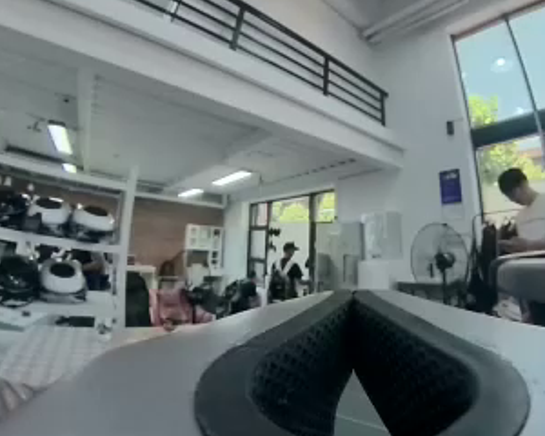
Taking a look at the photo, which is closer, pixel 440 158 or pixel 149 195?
pixel 440 158

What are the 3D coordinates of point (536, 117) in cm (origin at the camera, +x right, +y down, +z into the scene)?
(333.8, -116.6, 230.7)

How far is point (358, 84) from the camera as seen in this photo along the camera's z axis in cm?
376.9

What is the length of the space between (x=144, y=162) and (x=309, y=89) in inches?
153.88

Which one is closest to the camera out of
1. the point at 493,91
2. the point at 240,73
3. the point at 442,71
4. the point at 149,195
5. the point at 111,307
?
the point at 111,307

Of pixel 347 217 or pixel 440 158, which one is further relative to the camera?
pixel 347 217

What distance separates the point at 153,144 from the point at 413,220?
4139 mm

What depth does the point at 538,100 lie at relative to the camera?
2280 millimetres

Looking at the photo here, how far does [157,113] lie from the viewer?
3.211 metres

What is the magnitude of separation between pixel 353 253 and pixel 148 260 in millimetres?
5417

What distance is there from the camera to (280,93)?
253.9 centimetres

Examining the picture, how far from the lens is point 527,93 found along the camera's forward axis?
2.393 metres

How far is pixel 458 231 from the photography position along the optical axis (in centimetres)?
306.7

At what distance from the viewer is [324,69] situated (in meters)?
3.263

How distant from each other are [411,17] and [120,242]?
497.6 cm

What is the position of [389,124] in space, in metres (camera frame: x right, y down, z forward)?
(1.889, -1.510, 4.018)

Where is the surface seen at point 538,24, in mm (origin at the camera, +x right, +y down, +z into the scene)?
(3726, -2681, 2089)

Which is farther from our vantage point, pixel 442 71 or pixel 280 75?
pixel 442 71

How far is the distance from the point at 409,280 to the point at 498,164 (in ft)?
6.735

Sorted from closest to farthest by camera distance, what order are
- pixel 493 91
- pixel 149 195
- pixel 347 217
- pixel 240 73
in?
pixel 240 73 → pixel 493 91 → pixel 347 217 → pixel 149 195

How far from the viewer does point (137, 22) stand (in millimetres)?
1747

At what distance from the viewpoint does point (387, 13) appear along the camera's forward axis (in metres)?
3.768

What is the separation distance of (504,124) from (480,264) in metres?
1.962
